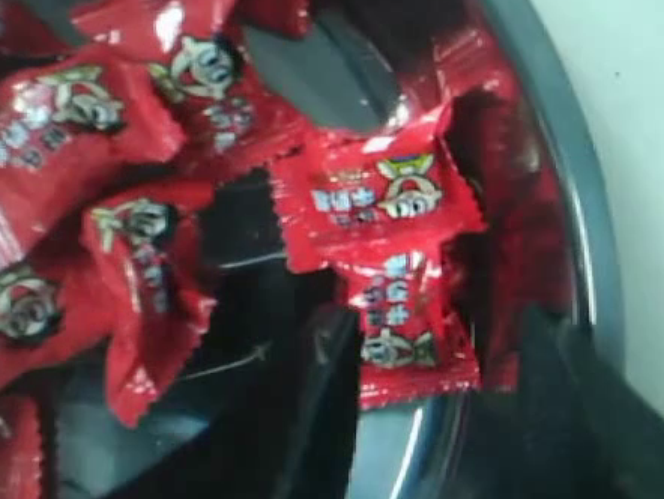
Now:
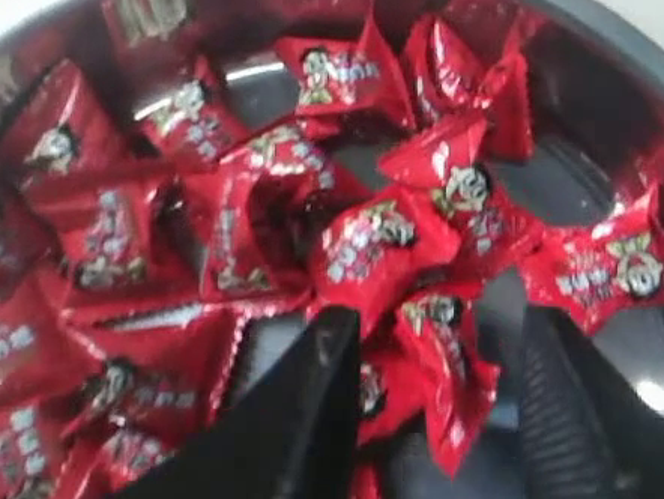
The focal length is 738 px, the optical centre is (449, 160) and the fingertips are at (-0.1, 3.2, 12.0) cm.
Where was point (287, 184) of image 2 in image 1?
out of view
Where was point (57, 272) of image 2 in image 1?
out of view
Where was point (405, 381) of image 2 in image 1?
[92, 299]
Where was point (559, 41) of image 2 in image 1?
out of view
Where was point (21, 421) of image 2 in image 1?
out of view
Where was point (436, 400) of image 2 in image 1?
[123, 333]
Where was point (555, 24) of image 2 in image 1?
out of view
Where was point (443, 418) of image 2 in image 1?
[128, 359]
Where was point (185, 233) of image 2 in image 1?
out of view
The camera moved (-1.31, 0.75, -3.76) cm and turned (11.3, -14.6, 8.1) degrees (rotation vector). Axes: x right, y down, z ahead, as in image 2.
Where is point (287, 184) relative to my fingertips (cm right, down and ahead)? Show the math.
Match in image 1: out of view, so can't triangulate
Depth: about 17.5 cm
Right of the camera = (x - centre x) * depth / focal length = (287 - 449) * 17.5 / 738 = -3.8 cm
Down from the camera = (y - centre y) * depth / focal length = (184 - 160) * 17.5 / 738 = 0.6 cm
Offset = (right, down, depth) - fingertips = (-3.8, 0.6, 17.5) - (-0.1, 3.2, 12.0) = (-3.7, -2.6, 5.5) cm
Is that point where the fingertips would close? no
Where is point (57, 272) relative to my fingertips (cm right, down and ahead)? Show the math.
Match in image 1: out of view, so can't triangulate
Depth: about 18.3 cm
Right of the camera = (x - centre x) * depth / focal length = (57 - 449) * 18.3 / 738 = -9.7 cm
Down from the camera = (y - centre y) * depth / focal length = (272 - 160) * 18.3 / 738 = 2.8 cm
Offset = (right, down, depth) - fingertips = (-9.7, 2.8, 18.3) - (-0.1, 3.2, 12.0) = (-9.6, -0.4, 6.3) cm
Is that point where the fingertips would close? no
